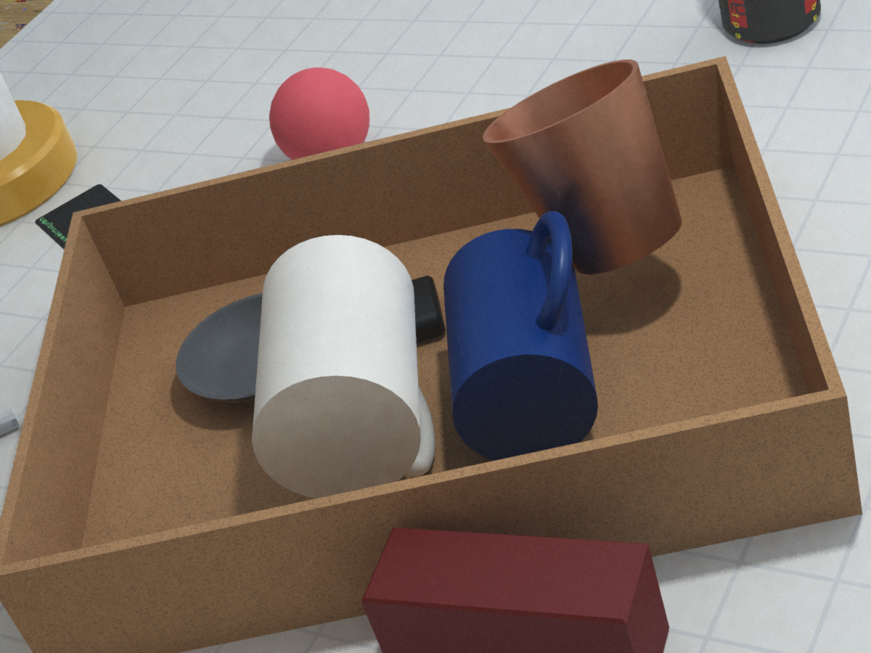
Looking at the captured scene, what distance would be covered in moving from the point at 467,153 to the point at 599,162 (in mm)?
152

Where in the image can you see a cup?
(592, 164)

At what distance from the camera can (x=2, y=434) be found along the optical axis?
974mm

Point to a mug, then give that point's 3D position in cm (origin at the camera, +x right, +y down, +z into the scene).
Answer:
[339,371], at (-4.4, 2.1, 75.9)

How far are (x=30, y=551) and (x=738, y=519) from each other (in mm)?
342

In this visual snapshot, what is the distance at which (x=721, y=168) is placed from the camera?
0.992 meters

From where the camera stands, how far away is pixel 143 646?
80.0 cm

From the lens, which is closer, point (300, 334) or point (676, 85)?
point (300, 334)

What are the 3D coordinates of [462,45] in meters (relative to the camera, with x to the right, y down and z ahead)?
(0.020, -0.203, 1.193)

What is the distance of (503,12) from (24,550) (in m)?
0.591

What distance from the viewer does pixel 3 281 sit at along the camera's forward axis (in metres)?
1.105

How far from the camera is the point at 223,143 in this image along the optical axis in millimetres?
1171

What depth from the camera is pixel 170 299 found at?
3.389 feet

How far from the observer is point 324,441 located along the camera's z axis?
0.782m

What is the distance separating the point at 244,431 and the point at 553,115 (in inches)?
9.65

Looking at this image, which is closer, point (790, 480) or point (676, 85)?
point (790, 480)

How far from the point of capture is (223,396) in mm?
911

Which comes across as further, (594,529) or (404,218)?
(404,218)

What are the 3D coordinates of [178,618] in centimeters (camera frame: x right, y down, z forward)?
(-12.3, 14.0, 78.8)
